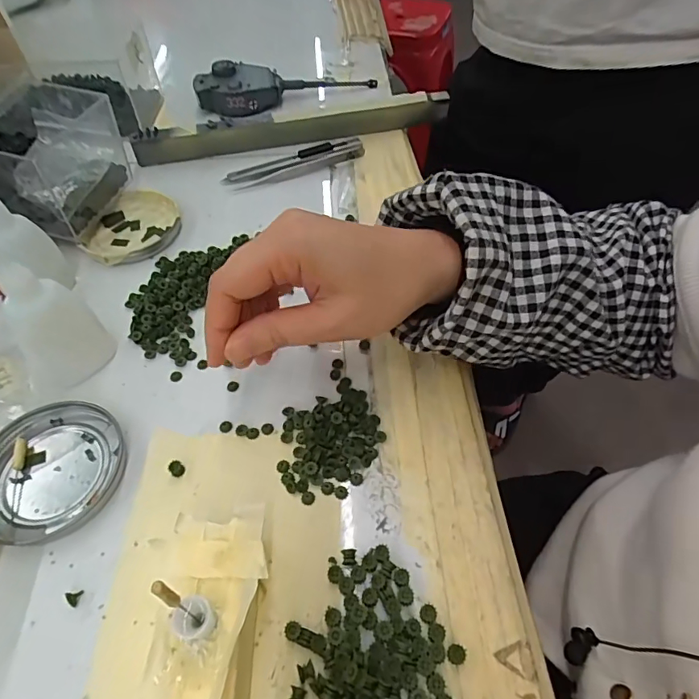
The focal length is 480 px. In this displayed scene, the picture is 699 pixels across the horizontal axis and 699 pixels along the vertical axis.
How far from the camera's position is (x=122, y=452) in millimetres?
272

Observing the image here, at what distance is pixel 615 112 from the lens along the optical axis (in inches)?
19.54

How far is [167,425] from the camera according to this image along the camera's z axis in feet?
0.929

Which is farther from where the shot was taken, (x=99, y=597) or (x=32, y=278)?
(x=32, y=278)

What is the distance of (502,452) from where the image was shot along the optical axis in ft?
3.534

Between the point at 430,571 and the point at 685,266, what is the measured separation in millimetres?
232

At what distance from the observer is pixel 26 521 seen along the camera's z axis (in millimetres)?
250

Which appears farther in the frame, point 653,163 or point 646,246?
point 653,163

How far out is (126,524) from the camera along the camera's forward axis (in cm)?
25.0

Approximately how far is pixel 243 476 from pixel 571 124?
51.6 centimetres

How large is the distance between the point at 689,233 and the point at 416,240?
18.8 centimetres

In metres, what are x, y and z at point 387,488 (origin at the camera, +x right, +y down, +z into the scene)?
(0.021, 0.075, 0.258)

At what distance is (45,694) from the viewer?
206mm

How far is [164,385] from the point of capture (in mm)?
300

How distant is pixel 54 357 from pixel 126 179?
19.7 centimetres

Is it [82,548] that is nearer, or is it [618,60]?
[82,548]

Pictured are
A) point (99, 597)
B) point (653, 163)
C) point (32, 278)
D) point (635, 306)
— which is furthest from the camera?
point (653, 163)

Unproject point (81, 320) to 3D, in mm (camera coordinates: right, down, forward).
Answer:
(-161, -17, 287)

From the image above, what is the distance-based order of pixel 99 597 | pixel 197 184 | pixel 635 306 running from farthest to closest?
pixel 197 184, pixel 635 306, pixel 99 597

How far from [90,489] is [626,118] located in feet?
1.921

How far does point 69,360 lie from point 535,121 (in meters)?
0.542

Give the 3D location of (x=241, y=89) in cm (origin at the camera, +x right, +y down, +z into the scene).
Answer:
(-10.7, -25.9, 47.8)

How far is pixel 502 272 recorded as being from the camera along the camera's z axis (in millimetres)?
240
